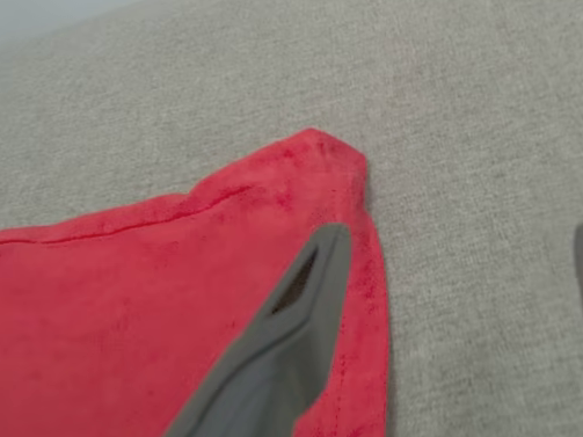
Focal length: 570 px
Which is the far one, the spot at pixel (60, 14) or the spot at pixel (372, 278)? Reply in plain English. Comparing the spot at pixel (60, 14) with the spot at pixel (372, 278), the object at greater depth is the spot at pixel (60, 14).
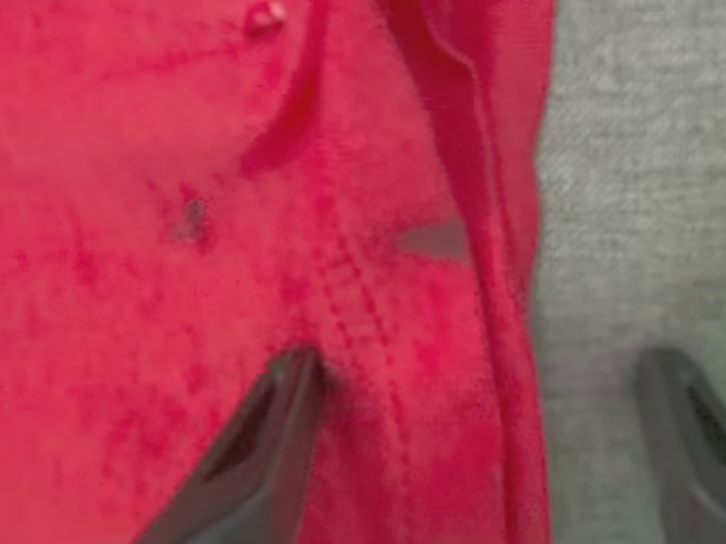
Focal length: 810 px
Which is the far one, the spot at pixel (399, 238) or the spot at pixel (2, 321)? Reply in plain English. Comparing the spot at pixel (399, 238) with the spot at pixel (2, 321), the object at greater depth is the spot at pixel (2, 321).
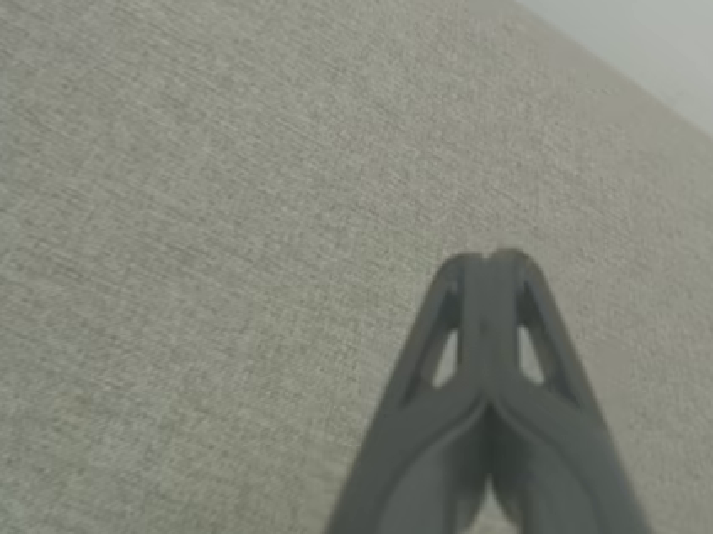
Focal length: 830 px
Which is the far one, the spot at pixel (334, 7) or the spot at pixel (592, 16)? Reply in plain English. Comparing the spot at pixel (334, 7) with the spot at pixel (592, 16), the object at greater depth is the spot at pixel (592, 16).
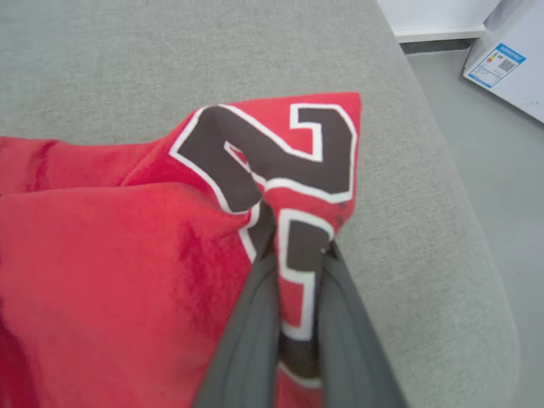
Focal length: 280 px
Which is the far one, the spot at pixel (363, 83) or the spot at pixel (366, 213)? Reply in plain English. Comparing the spot at pixel (363, 83) with the spot at pixel (366, 213), the object at greater depth is the spot at pixel (363, 83).
